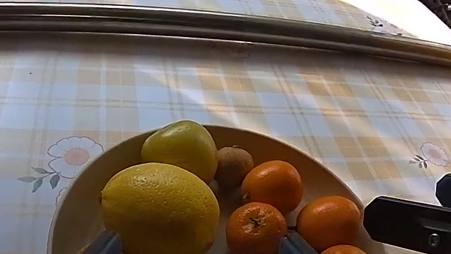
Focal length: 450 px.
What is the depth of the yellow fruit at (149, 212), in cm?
22.9
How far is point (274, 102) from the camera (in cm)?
38.3
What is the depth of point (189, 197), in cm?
22.0
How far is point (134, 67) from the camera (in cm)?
38.3
